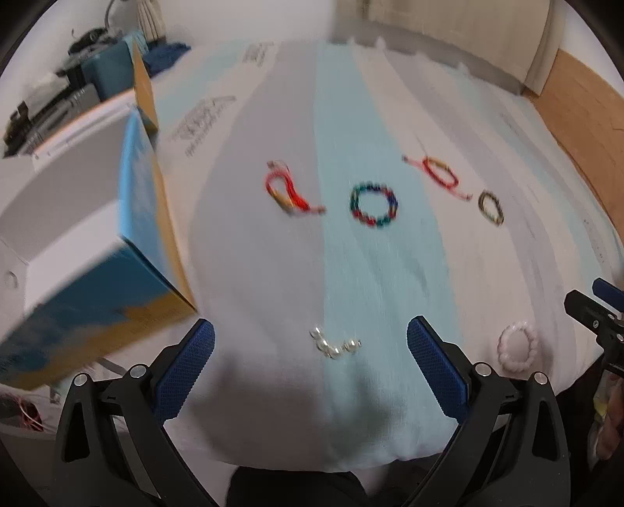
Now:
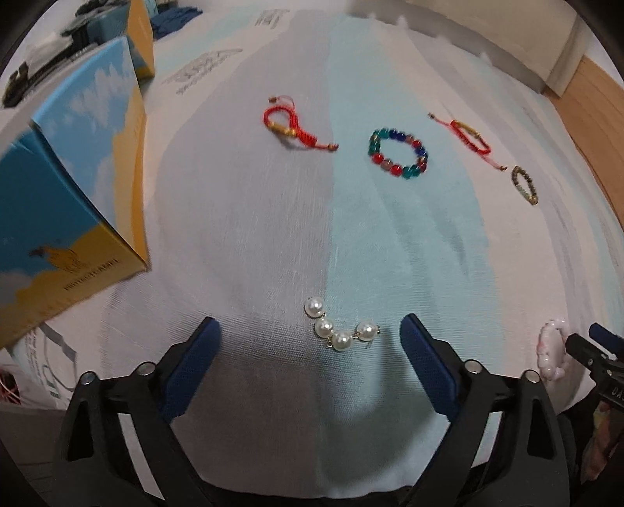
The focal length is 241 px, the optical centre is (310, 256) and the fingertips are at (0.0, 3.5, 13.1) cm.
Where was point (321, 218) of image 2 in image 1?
[316, 268]
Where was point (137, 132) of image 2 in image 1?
[162, 197]
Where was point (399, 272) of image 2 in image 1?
[375, 302]
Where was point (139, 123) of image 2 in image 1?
[161, 188]
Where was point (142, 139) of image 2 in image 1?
[166, 200]
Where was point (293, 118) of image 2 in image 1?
[289, 184]
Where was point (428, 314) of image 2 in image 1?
[396, 331]
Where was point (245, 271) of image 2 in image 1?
[268, 310]
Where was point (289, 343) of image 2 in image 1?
[301, 356]
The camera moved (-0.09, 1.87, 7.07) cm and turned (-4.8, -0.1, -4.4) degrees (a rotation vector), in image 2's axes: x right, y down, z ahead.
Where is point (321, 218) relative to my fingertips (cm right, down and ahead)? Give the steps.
Match in image 1: (316, 268)
Lens distortion: small
With the camera's turn undone = (316, 268) rotated by (4.8, 0.1, 4.4) degrees = (316, 248)
Disparity in y = 248 - 218 = 30 px
Pixels from centre = 248 - 256 = -8 px
Depth = (focal length × move down - pixels from centre × move ahead) / disparity = (241 × 1.87 - (-8) × 7.07) / 30 = (450.67 - (-56.56)) / 30 = 507.23 / 30 = 16.9 cm
Right of the camera = (x - centre x) × depth / focal length = (321 - 310) × 16.9 / 241 = 0.8 cm
Down from the camera = (y - centre y) × depth / focal length = (218 - 256) × 16.9 / 241 = -2.7 cm
From the fingertips = (right, down, depth) - fingertips = (0.8, -2.7, 16.9) - (0.0, 3.5, 13.1) = (0.8, -6.2, 3.8) cm
Is that point where the fingertips would close? no
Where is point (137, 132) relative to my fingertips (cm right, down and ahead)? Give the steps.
Match in image 1: (162, 197)
Lens distortion: too large to triangulate
Depth by eye ≈ 16.7 cm
Right of the camera ≈ -17.1 cm
Down from the camera ≈ -12.3 cm
From the fingertips = (right, down, depth) - fingertips = (-17.1, -12.3, 16.7) - (0.0, 3.5, 13.1) = (-17.1, -15.8, 3.6) cm
Is that point where the fingertips would close? no
